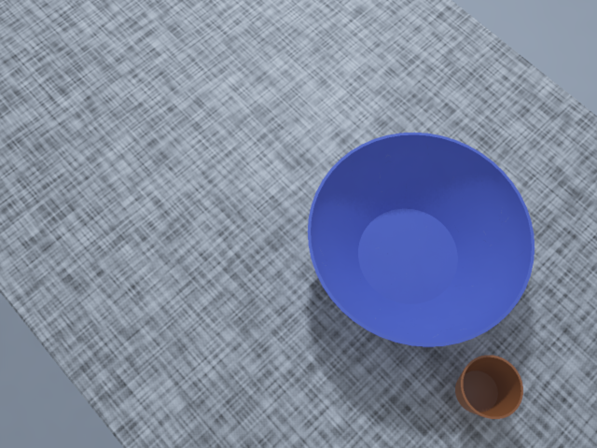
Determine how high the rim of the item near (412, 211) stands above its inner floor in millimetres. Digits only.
59
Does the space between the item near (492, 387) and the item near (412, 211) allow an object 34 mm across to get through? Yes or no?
no
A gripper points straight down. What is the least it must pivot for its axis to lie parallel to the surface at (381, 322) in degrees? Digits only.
36
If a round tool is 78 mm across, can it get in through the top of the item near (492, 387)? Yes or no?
no
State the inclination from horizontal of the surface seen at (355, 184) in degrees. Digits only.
53
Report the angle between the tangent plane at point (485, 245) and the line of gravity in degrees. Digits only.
41
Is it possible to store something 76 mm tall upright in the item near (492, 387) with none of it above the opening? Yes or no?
no
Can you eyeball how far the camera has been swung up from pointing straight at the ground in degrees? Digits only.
20
